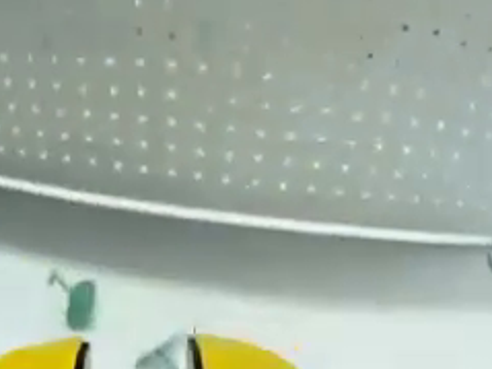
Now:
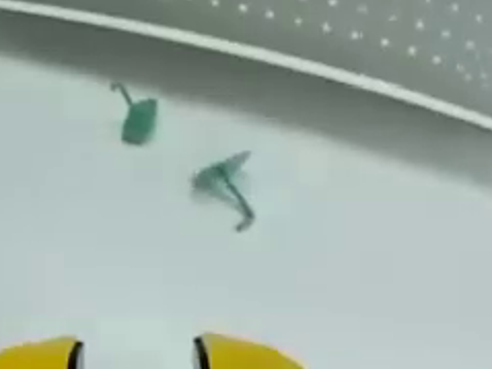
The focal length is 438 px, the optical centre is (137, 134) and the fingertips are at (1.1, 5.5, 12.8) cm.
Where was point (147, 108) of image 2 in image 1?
[85, 291]
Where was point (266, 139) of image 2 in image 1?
[205, 309]
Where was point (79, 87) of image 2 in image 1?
[21, 268]
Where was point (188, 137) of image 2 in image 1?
[128, 323]
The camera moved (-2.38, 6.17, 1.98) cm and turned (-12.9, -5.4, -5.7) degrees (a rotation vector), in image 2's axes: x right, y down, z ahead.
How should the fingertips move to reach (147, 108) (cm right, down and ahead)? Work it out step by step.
In image 1: (85, 291)
Lens distortion: too large to triangulate
Depth ~ 32.4 cm
Right of the camera = (x - centre x) * depth / focal length = (147 - 137) * 32.4 / 438 = 0.7 cm
Down from the camera = (y - centre y) * depth / focal length = (108 - 134) * 32.4 / 438 = -1.9 cm
From the fingertips = (right, down, depth) - fingertips = (0.7, -1.9, 32.4) - (1.1, 5.5, 12.8) = (-0.4, -7.4, 19.6) cm
Is that point where the fingertips would close? no
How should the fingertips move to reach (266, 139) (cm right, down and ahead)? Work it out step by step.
In image 1: (205, 309)
Lens distortion: too large to triangulate
Depth ~ 31.2 cm
Right of the camera ~ 9.5 cm
Down from the camera ~ 0.3 cm
From the fingertips = (right, down, depth) - fingertips = (9.5, 0.3, 31.2) - (1.1, 5.5, 12.8) = (8.4, -5.2, 18.4) cm
Is that point where the fingertips would close? no
